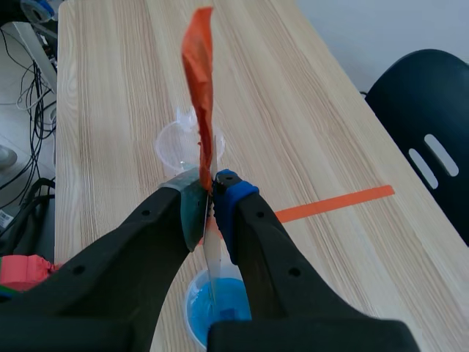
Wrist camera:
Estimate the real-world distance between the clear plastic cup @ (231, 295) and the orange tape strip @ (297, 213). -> 16.7 centimetres
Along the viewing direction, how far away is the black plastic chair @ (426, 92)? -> 62.9 centimetres
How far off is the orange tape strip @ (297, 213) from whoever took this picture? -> 45.7 centimetres
